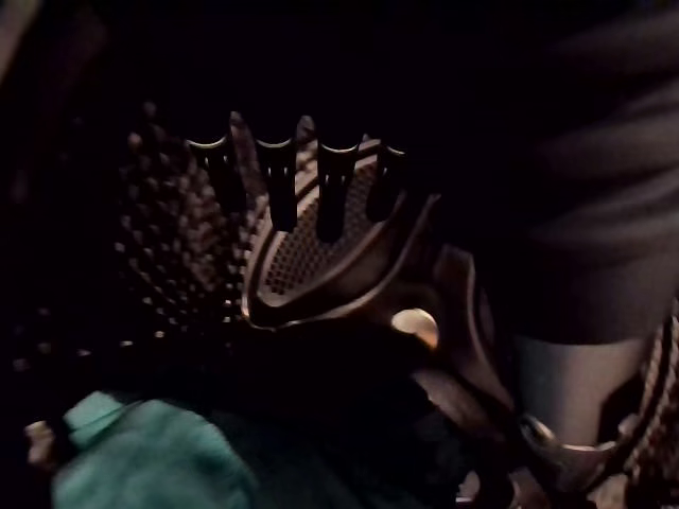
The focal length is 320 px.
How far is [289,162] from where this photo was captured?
117mm

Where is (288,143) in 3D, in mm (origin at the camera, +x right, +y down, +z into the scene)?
(-20, -39, 105)

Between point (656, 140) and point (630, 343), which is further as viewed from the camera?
point (630, 343)

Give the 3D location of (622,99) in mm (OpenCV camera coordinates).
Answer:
(41, -25, 48)

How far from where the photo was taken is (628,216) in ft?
0.207

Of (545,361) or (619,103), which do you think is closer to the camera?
(619,103)

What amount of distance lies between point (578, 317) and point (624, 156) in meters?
0.047

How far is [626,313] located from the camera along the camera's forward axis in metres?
0.079

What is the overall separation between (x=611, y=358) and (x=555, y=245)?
4.1cm

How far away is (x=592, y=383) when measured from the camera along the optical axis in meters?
0.087

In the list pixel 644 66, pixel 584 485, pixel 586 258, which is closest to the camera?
pixel 644 66

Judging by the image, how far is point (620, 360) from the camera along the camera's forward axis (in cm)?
8.3

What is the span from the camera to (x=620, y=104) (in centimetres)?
4.9

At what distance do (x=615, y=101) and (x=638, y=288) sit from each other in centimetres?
4.7

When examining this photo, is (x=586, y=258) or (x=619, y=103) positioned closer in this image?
(x=619, y=103)

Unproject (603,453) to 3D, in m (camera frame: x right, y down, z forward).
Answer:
(0.102, 0.076, 0.128)

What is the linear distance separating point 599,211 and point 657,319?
3.7 centimetres

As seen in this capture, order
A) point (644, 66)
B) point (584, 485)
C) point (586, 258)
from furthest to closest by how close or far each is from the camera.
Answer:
point (584, 485) → point (586, 258) → point (644, 66)

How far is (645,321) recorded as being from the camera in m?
0.076

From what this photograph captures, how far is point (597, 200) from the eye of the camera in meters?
0.061

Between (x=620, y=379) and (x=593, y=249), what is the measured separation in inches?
1.64

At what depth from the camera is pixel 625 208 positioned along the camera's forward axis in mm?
62
